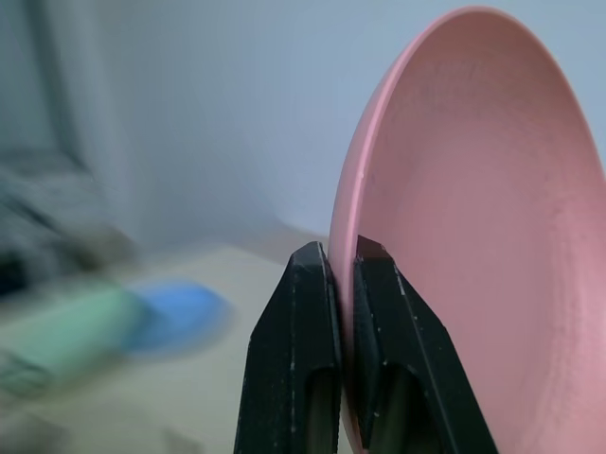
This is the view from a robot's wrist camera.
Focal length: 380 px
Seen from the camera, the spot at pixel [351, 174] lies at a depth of 8 centimetres.
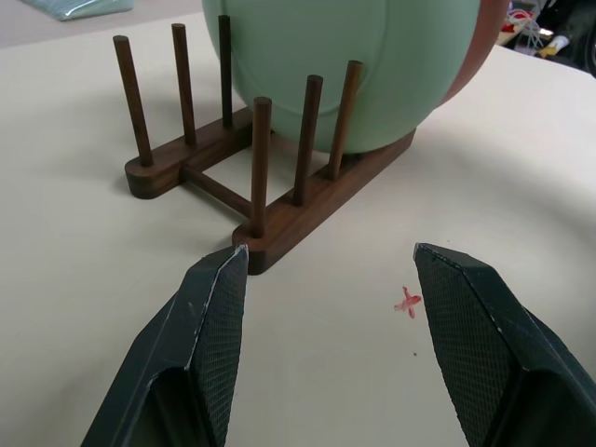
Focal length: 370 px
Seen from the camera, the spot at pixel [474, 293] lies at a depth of 7 centimetres.
